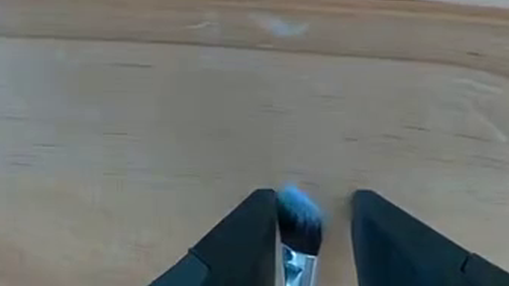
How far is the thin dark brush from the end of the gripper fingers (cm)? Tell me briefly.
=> It measures 0.6 centimeters.
